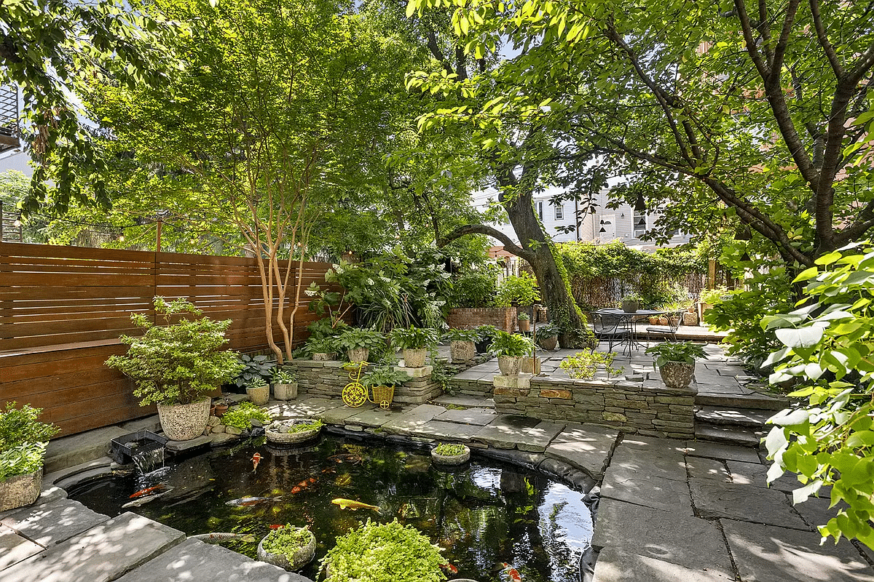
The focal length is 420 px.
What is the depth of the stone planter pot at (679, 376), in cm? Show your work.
Endpoints: (659, 369), (694, 369)
Actual span ≈ 35.9 cm
Apparent span = 694 - 659 = 35 px
Distance from the camera = focal length × actual span / apparent span = 420 × 35.9 / 35 = 430.8 cm
